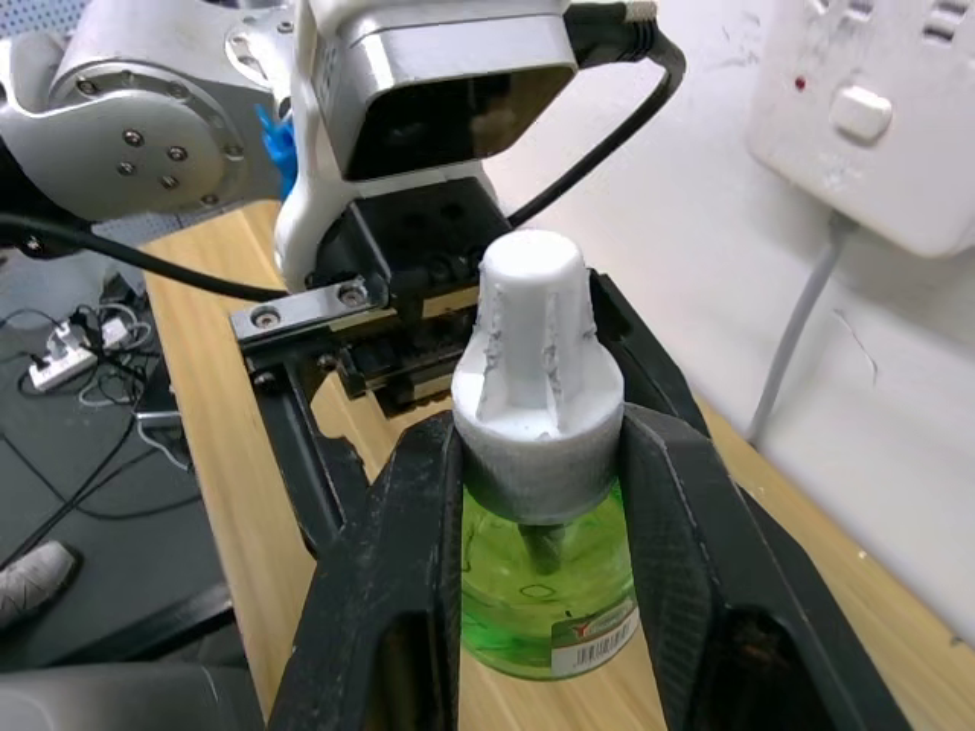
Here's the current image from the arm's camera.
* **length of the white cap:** 0.045 meters.
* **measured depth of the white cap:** 0.084 meters.
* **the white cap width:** 0.025 meters.
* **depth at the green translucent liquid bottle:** 0.104 meters.
